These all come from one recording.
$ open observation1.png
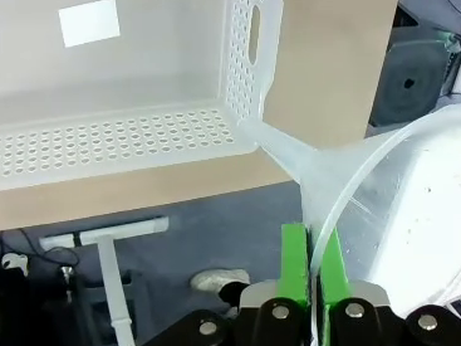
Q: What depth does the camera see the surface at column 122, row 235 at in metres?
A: 1.685
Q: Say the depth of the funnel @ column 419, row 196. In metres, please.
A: 0.162
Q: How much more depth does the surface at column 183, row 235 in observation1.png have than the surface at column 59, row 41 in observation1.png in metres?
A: 1.482
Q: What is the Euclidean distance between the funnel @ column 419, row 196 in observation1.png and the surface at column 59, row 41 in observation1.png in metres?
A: 0.330
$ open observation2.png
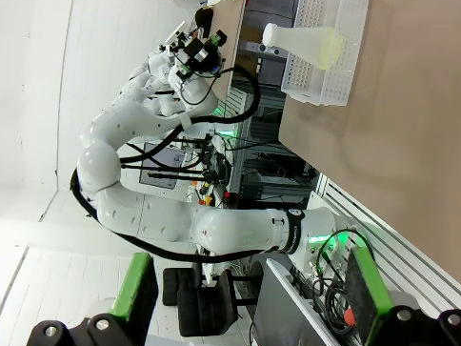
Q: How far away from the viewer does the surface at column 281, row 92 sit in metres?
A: 2.088
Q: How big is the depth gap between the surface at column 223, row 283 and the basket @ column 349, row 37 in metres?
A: 1.990
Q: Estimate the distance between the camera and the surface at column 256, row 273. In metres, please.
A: 3.261
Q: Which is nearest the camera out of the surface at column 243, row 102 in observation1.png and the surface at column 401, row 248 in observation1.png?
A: surface at column 401, row 248 in observation1.png
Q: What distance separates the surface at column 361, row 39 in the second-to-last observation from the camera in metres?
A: 0.472
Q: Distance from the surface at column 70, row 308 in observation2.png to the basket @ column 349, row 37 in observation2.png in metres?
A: 3.004
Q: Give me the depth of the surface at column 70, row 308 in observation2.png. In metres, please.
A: 2.663
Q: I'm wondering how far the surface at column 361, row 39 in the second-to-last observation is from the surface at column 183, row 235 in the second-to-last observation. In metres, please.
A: 1.478
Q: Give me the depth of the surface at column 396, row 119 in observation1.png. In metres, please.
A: 1.225
